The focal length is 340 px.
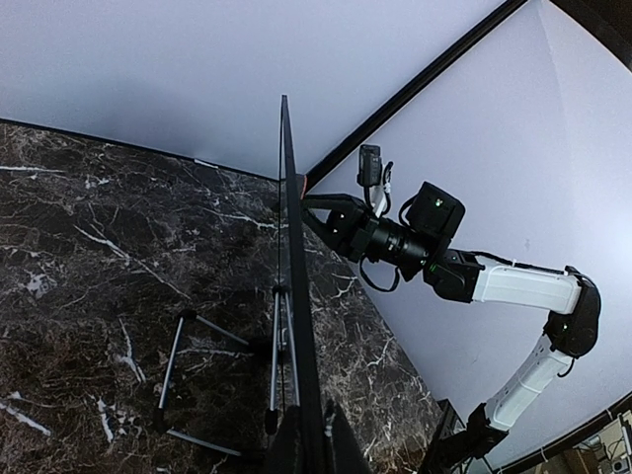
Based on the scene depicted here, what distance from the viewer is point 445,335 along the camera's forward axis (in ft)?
2.60

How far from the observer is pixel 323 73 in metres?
0.65

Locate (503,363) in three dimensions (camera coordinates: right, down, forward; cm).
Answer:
(48.8, 31.2, 70.8)

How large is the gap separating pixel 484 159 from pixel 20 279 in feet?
2.99

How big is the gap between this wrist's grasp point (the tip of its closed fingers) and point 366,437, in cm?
46.1

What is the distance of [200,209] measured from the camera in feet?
1.76

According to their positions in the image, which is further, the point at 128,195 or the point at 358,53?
the point at 358,53

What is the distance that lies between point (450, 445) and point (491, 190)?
0.59 meters

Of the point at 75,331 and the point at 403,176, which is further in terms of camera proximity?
the point at 403,176

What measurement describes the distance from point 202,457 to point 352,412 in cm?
27.7

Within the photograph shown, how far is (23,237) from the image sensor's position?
0.26 m

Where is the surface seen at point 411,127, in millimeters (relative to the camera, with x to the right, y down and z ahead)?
(280, -297, 852)

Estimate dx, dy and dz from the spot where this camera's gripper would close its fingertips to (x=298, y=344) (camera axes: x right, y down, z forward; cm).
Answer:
(-0.5, -2.1, 0.9)

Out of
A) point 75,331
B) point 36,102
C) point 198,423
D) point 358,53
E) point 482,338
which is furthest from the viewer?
point 482,338

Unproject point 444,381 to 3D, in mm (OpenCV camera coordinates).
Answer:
(361, 376, 786)

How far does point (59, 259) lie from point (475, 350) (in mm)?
863

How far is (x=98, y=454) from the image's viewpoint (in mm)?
202

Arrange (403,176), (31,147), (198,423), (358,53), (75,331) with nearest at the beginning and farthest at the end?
(75,331) < (198,423) < (31,147) < (358,53) < (403,176)

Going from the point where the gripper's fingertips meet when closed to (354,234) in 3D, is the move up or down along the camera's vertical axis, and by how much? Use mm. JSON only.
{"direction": "up", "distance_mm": 59}

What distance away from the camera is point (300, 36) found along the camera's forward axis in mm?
537

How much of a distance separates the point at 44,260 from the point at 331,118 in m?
0.70

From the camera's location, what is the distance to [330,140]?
89.6 centimetres

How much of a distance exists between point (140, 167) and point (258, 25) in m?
0.30

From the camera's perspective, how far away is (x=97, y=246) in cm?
33.7

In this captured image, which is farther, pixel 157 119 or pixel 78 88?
pixel 157 119

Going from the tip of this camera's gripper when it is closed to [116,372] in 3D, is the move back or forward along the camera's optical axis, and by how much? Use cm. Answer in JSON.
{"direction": "forward", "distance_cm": 17.4}

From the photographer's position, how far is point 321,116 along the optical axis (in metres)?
0.78
